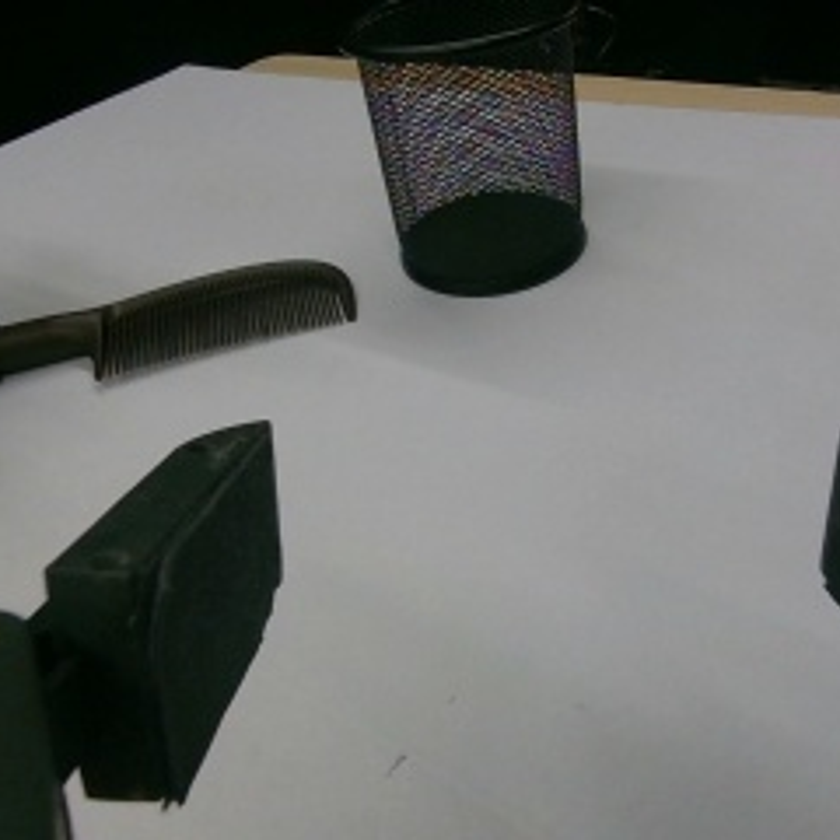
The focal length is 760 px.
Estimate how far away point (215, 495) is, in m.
0.08
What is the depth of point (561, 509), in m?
0.22
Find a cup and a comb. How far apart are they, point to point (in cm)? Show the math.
Cup: at (470, 145), depth ≈ 27.2 cm
Comb: at (211, 316), depth ≈ 31.7 cm
Difference in the image plane ≈ 12.2 cm
Depth difference = 31.7 - 27.2 = 4.5 cm
Straight-line distance = √(difference in the image plane² + depth difference²) = √(12.2² + 4.5²) = 13.0 cm
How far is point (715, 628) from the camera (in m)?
0.19
